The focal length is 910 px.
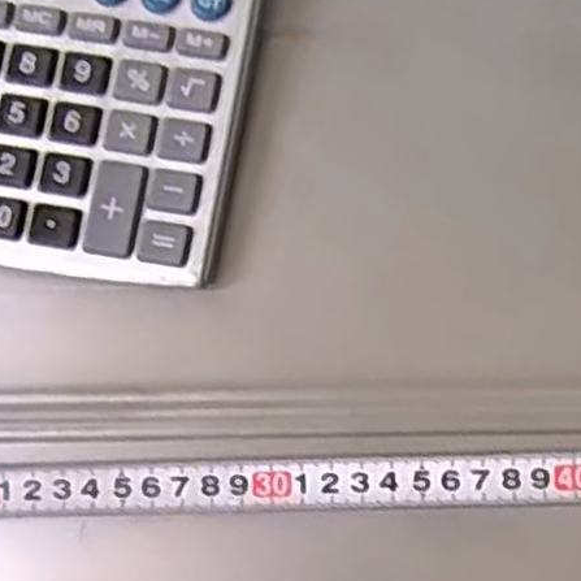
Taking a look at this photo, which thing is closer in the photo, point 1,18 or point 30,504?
point 30,504

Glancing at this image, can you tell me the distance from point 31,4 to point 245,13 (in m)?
0.085

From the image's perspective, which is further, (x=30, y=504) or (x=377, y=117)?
(x=377, y=117)

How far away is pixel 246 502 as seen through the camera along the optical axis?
0.299 meters

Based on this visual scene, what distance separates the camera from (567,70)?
1.264 feet

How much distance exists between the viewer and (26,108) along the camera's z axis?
1.215 feet

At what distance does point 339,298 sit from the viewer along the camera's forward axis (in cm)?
36.6

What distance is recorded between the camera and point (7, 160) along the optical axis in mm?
365

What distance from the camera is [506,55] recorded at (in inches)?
15.21

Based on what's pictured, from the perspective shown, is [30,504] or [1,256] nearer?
[30,504]

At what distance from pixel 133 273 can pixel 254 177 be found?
0.065m

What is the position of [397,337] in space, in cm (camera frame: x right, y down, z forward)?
(4.3, 1.9, 36.6)

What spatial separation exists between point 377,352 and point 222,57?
0.429 ft

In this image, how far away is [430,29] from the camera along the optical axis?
39.1 cm

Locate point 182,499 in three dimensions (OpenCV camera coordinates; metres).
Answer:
(-0.036, 0.070, 0.300)

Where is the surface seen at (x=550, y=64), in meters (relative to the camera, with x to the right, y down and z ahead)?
(0.107, -0.092, 0.386)

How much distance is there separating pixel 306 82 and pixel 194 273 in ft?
0.315

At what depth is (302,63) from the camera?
39.2cm

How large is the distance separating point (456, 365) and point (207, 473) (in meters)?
0.118

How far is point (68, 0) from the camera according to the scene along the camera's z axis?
380 mm

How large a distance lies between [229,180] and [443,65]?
10.1cm
